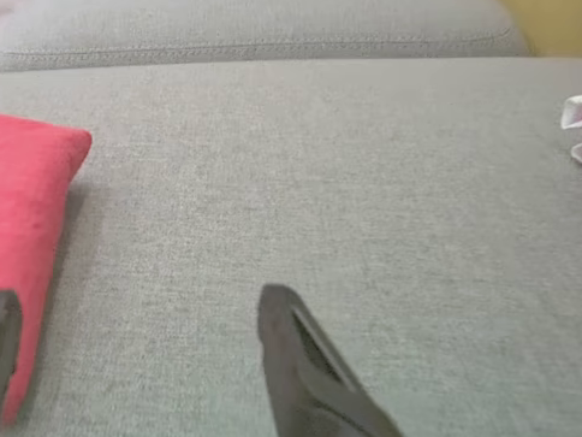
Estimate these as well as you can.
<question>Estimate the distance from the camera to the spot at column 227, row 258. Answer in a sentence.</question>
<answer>The spot at column 227, row 258 lies at roughly 221 millimeters from the camera.</answer>
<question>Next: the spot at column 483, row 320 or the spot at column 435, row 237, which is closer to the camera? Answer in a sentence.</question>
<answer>Of the spot at column 483, row 320 and the spot at column 435, row 237, the shallower in depth is the spot at column 483, row 320.</answer>
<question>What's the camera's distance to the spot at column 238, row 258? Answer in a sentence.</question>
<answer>From where the picture was taken, the spot at column 238, row 258 is about 222 millimeters away.</answer>
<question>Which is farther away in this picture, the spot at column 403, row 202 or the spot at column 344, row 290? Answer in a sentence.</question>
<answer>From the camera's viewpoint, the farther of the spot at column 403, row 202 and the spot at column 344, row 290 is the spot at column 403, row 202.</answer>
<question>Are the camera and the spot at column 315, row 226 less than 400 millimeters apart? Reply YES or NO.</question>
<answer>YES</answer>
